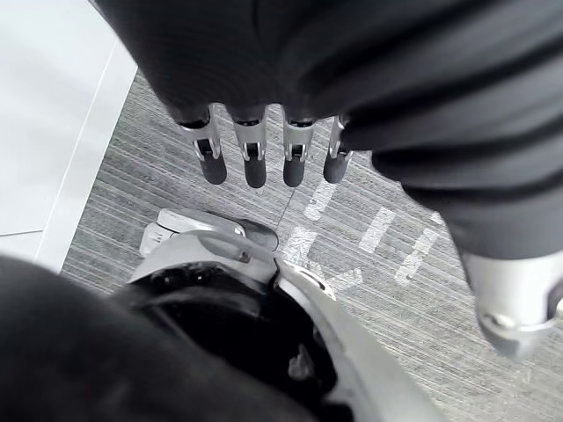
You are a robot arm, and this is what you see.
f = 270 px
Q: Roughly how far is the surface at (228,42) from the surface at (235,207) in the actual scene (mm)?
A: 603
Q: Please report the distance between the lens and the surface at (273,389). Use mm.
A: 80
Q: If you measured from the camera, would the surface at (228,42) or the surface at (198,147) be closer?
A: surface at (228,42)
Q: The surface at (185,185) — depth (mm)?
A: 635
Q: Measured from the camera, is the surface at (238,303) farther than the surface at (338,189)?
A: no
